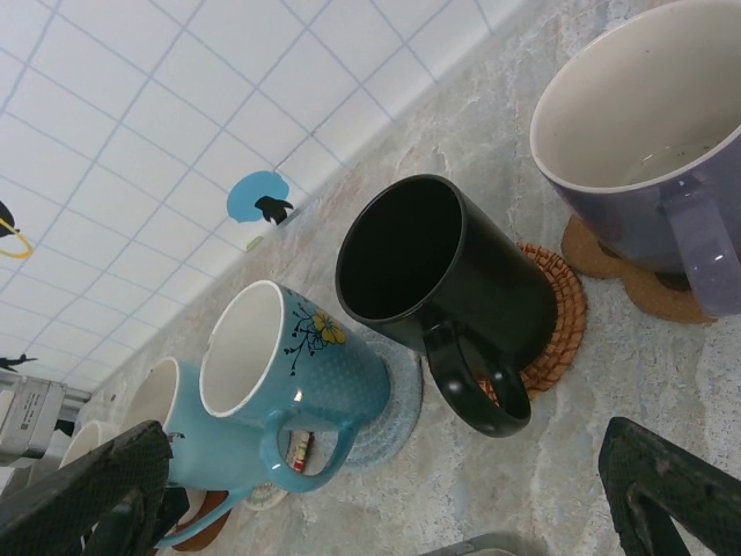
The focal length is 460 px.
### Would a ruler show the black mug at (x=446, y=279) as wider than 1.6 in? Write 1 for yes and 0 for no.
1

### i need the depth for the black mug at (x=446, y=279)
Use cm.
About 18.7 cm

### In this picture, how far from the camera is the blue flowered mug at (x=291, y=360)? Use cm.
About 23.9 cm

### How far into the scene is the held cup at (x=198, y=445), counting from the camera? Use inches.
About 11.5 in

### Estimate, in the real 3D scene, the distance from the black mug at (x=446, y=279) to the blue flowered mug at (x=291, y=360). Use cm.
About 9.9 cm

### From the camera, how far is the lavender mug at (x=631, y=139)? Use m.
About 0.228 m

